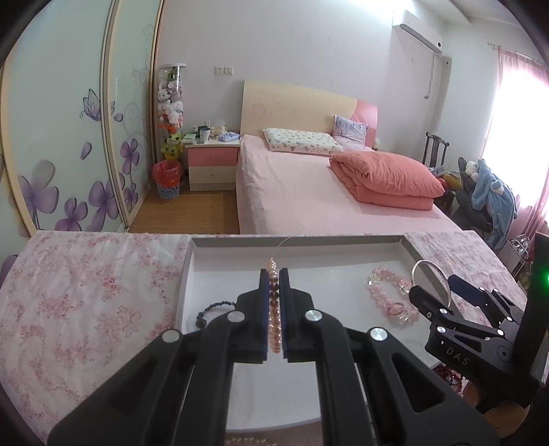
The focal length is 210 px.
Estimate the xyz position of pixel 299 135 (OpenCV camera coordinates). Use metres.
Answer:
(0.228, -0.778, 1.743)

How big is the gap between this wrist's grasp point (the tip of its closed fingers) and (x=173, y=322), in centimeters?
13.3

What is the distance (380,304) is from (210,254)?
223 mm

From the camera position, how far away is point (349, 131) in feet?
6.233

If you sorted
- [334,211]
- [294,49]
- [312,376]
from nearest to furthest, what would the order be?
[312,376] < [334,211] < [294,49]

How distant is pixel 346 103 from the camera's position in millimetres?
1859

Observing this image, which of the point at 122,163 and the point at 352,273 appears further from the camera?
the point at 122,163

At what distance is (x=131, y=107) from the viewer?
115.3 cm

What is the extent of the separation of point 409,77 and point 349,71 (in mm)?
945

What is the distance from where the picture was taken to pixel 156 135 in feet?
5.465

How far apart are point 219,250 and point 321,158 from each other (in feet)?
5.118

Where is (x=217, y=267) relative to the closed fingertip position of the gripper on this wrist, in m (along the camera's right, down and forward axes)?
(-0.069, 0.018, 0.118)

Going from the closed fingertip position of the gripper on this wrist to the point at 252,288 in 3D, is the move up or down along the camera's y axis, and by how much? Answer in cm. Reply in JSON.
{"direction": "down", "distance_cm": 4.0}

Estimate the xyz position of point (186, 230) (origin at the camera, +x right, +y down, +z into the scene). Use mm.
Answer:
(-620, 45, 1409)

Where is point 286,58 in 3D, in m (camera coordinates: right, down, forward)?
(0.119, -1.579, 1.562)

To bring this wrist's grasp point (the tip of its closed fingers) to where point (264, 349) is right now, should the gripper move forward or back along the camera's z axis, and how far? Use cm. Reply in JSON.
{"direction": "back", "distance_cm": 6.9}

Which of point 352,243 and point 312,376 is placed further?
point 352,243

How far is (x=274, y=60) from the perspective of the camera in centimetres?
156.1

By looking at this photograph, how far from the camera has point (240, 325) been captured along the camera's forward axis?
0.227 feet

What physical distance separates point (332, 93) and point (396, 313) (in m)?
2.175

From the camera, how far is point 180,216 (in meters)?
1.523

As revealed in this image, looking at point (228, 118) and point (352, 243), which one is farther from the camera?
point (228, 118)

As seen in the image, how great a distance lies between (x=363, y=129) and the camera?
1.947 meters

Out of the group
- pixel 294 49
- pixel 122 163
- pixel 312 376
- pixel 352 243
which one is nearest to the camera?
pixel 312 376

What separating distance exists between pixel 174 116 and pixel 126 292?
180.6cm

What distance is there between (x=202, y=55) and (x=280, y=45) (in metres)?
0.739

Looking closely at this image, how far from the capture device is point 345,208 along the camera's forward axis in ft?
3.473
